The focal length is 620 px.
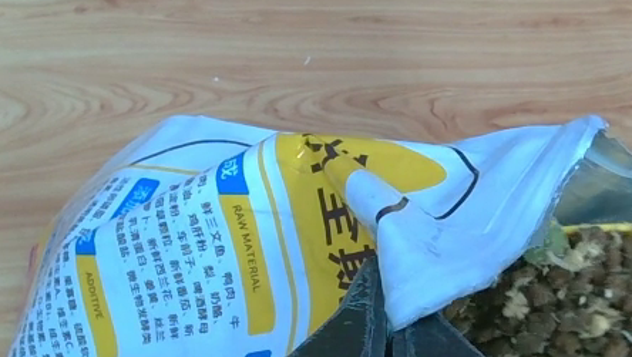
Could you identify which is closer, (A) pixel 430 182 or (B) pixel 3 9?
(A) pixel 430 182

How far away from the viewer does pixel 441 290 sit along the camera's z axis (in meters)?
0.118

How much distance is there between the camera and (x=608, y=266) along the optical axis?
0.180 meters

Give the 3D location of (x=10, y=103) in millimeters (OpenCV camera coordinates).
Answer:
(-191, -47, 418)

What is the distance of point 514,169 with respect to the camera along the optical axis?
154 millimetres

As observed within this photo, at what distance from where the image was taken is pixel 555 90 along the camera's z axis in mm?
454

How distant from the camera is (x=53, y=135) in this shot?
0.413m

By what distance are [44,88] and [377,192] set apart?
33.5 centimetres

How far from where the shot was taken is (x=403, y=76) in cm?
44.7

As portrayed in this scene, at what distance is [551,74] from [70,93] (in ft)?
1.118

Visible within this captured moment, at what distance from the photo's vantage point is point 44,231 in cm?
39.1

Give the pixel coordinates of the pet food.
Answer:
(607,312)

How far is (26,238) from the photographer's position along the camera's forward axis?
1.279ft

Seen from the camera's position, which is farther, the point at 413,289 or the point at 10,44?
the point at 10,44

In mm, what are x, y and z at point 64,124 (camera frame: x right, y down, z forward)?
(-158, -34, 416)

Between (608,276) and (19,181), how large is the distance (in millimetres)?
351

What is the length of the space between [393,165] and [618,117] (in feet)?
1.163

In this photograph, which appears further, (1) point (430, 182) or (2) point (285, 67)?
(2) point (285, 67)

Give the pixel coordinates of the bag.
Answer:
(194, 255)
